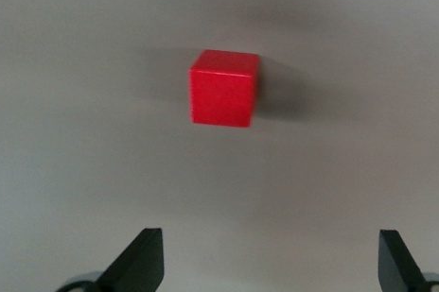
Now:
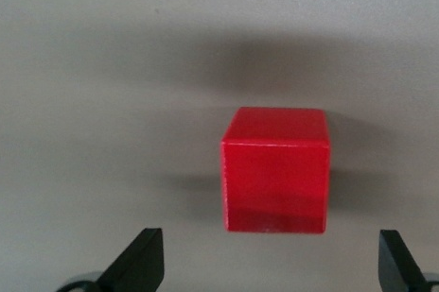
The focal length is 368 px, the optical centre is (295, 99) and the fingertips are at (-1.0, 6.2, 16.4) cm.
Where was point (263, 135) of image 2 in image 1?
[216, 67]
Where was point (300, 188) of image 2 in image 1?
[235, 99]
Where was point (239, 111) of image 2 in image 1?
[203, 51]
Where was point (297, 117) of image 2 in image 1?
[240, 59]
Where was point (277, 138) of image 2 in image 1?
[224, 69]
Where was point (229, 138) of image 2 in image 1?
[195, 67]
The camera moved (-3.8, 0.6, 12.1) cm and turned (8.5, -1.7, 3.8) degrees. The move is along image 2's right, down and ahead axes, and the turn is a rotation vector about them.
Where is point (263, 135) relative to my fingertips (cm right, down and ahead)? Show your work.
In image 1: (216, 67)
Lens distortion: small
With the camera's turn undone = (216, 67) rotated by (-8.5, 1.7, -3.8) degrees = (227, 127)
Shift in x = 227 − 263 = -36 px
Pixels from centre = 227 − 295 = -68 px
Depth = (focal length × move right − pixels from centre × move ahead) ÷ shift = (368 × (-3.8) − (-68) × 12.1) ÷ (-36) = (-1398.4 − (-822.8)) ÷ (-36) = -575.6 ÷ (-36) = 16.0 cm
Right of the camera = (x − centre x) × depth ÷ focal length = (263 − 295) × 16.0 ÷ 368 = -1.4 cm
Down from the camera = (y − centre y) × depth ÷ focal length = (135 − 99) × 16.0 ÷ 368 = 1.6 cm
Offset = (right, down, depth) − fingertips = (-1.4, 1.6, 16.0) − (-1.0, 6.2, 16.4) = (-0.4, -4.6, -0.4) cm
Would the fingertips close on that exact spot? no
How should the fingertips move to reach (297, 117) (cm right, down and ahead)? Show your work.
In image 1: (240, 59)
Lens distortion: small
With the camera's turn undone = (240, 59) rotated by (-8.5, 1.7, -3.8) degrees = (251, 117)
Shift in x = 251 − 297 = -46 px
Pixels from centre = 251 − 295 = -44 px
Depth = (focal length × move right − pixels from centre × move ahead) ÷ shift = (368 × (-3.8) − (-44) × 12.1) ÷ (-46) = (-1398.4 − (-532.4)) ÷ (-46) = -866 ÷ (-46) = 18.8 cm
Right of the camera = (x − centre x) × depth ÷ focal length = (297 − 295) × 18.8 ÷ 368 = 0.1 cm
Down from the camera = (y − centre y) × depth ÷ focal length = (117 − 99) × 18.8 ÷ 368 = 0.9 cm
Offset = (right, down, depth) − fingertips = (0.1, 0.9, 18.8) − (-1.0, 6.2, 16.4) = (1.1, -5.3, 2.4) cm
Would the fingertips close on that exact spot? no
